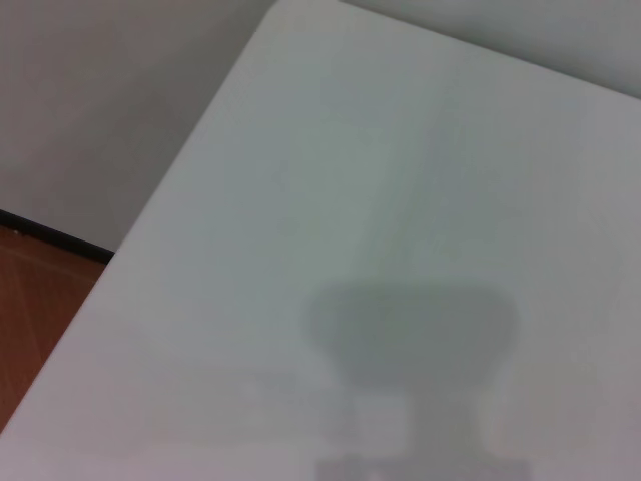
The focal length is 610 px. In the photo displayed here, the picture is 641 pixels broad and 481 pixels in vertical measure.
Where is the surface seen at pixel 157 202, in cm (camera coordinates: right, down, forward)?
(-8.5, -2.2, 33.2)

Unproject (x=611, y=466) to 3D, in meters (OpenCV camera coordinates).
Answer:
(0.134, 0.101, 0.278)

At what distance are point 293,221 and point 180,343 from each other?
87mm

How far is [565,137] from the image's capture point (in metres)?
0.365

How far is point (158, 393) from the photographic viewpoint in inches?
11.27

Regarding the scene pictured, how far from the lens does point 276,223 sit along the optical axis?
33.0 cm

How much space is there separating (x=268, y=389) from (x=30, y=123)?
57.5cm

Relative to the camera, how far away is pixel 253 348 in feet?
0.977

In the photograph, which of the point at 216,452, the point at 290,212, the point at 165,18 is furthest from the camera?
the point at 165,18

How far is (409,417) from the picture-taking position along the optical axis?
0.286 metres

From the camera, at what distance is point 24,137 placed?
30.01 inches

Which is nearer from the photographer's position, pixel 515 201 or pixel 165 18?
pixel 515 201

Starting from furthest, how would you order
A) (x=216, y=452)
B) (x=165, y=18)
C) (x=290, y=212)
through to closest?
(x=165, y=18) > (x=290, y=212) > (x=216, y=452)

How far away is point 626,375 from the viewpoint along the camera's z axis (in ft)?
0.979

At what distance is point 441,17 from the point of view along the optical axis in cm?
40.7

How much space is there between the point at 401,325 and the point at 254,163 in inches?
4.84

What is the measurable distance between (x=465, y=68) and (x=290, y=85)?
0.365 ft

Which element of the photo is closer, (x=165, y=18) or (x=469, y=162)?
(x=469, y=162)

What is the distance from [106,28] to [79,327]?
0.328 m

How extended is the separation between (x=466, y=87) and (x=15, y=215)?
87.4cm

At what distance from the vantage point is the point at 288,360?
296 millimetres

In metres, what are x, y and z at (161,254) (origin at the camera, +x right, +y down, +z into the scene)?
(-0.079, 0.006, 0.319)

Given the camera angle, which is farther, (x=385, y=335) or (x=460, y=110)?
(x=460, y=110)
